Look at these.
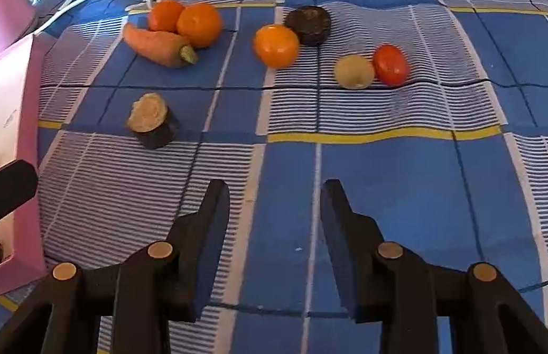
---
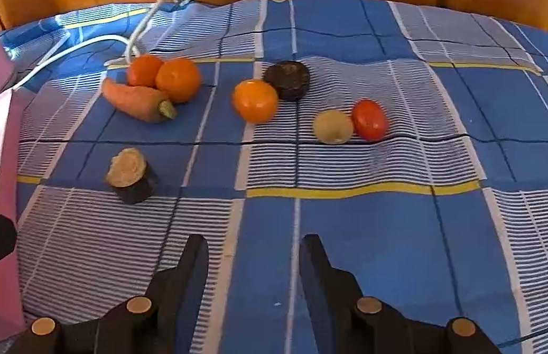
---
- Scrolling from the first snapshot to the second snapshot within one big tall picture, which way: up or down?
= up
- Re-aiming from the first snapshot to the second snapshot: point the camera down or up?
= up
